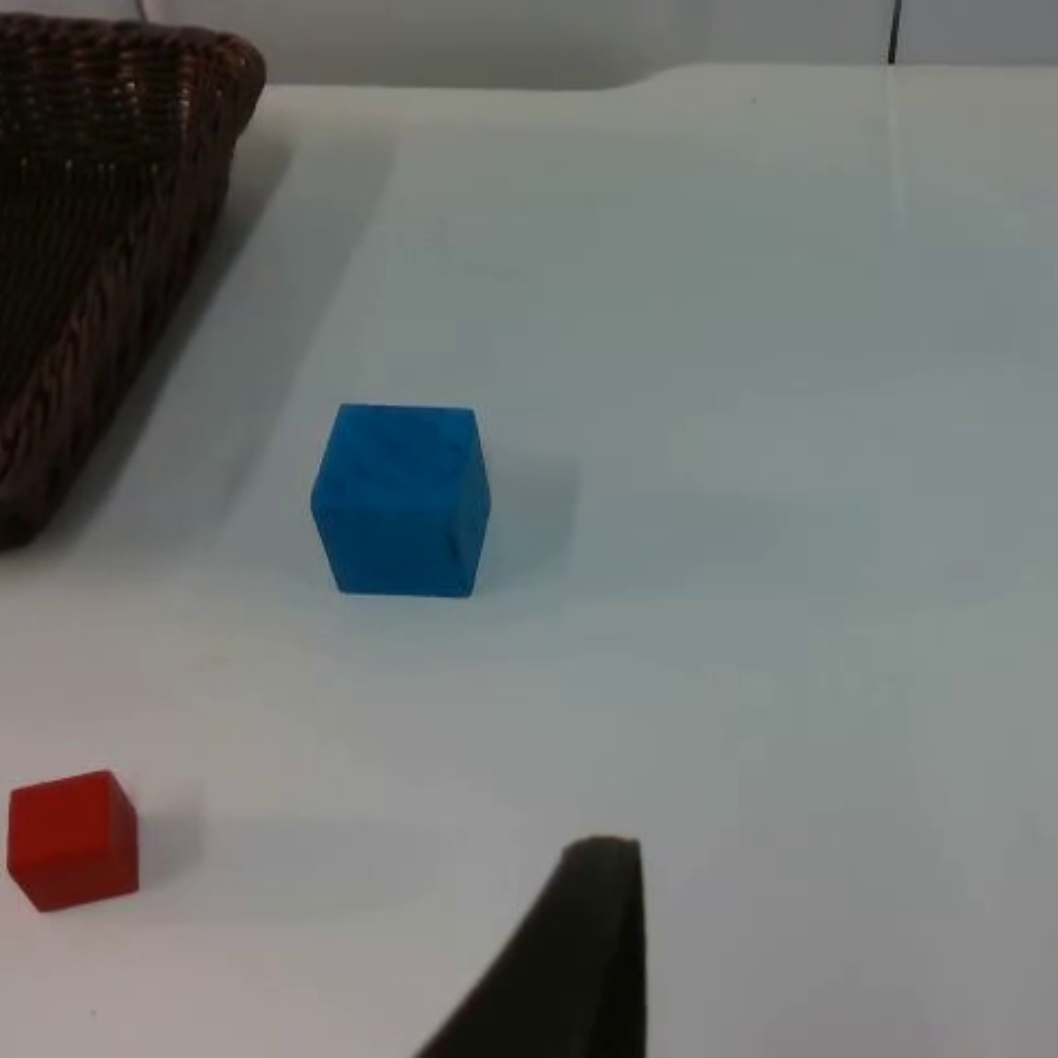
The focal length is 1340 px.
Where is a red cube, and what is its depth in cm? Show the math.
Pixel: (71, 840)
Edges: (59, 781), (84, 902)
Apparent size = √((84 − 59)² + (902 − 781)²) = 124 px
True size ≈ 3.8 cm
Distance from the camera = focal length × true size / apparent size = 1340 × 3.8 / 124 = 41.1 cm
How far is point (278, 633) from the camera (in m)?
0.485
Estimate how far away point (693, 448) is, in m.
0.547
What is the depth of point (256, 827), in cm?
43.5
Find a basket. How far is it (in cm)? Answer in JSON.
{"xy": [82, 243], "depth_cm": 60.5}
